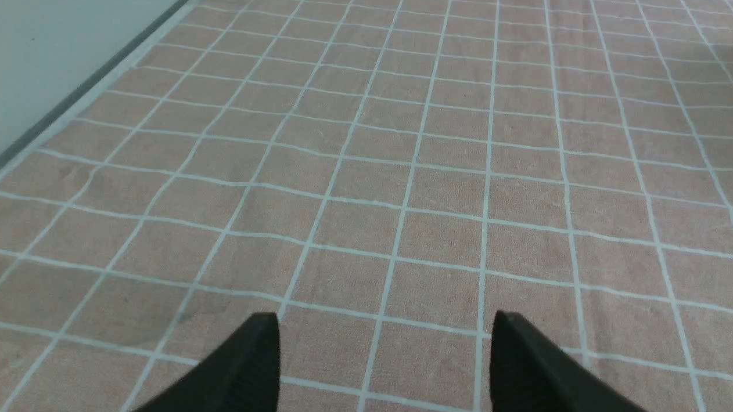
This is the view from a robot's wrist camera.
Camera-to-spot at pixel x=45, y=51 range? No need to be exact. Spell it out. Answer: Three hundred seventy-six millimetres.
camera to the spot at pixel x=558, y=304 distance pls
No need to be exact. Spell it out. Answer: Two hundred sixty millimetres.
Does the spot at pixel x=189, y=279 lie farther from the camera than the spot at pixel x=117, y=98? Yes or no? Answer: No.
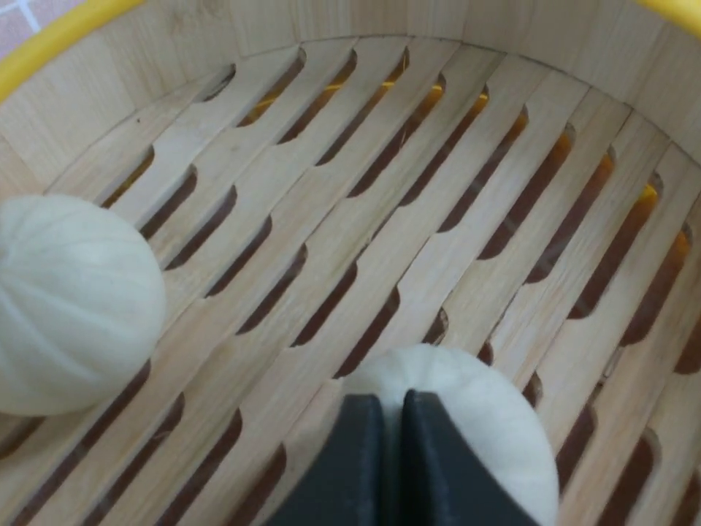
Camera-to-spot at pixel x=338, y=190 range? No need to be exact. Spell it out. Answer: One hundred ninety-seven millimetres.
camera to the spot at pixel x=497, y=418 distance pls
No need to be exact. Spell it out. Answer: One hundred twenty-seven millimetres.
Does the spot at pixel x=612, y=471 lie farther from the camera than the spot at pixel x=415, y=267? Yes or no? Answer: No.
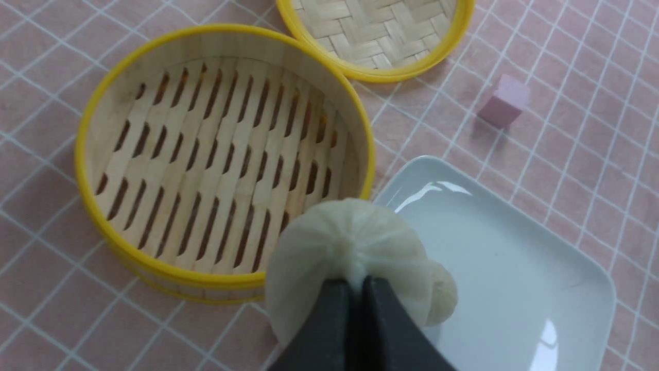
Camera-to-spot at pixel x=545, y=120 range? No need to be exact. Spell it out. Answer: Five hundred millimetres.
camera to the spot at pixel x=615, y=19 distance pls
No need to be exact. Spell it out. Answer: Five hundred ninety-three millimetres.
Does the spot at pixel x=266, y=148 lie farther from the camera than the spot at pixel x=346, y=331? Yes or no? Answer: Yes.
